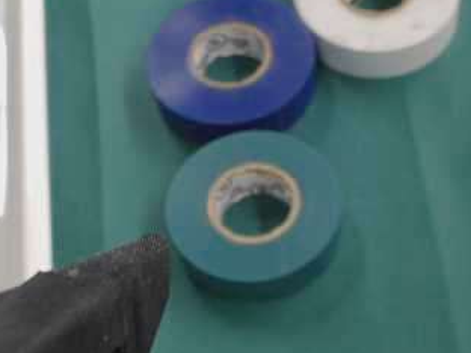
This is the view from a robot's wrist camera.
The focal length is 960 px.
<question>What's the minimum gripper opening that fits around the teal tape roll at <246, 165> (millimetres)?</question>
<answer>69</answer>
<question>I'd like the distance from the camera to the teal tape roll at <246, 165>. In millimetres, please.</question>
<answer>393</answer>
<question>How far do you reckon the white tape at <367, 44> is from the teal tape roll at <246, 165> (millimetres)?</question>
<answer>80</answer>
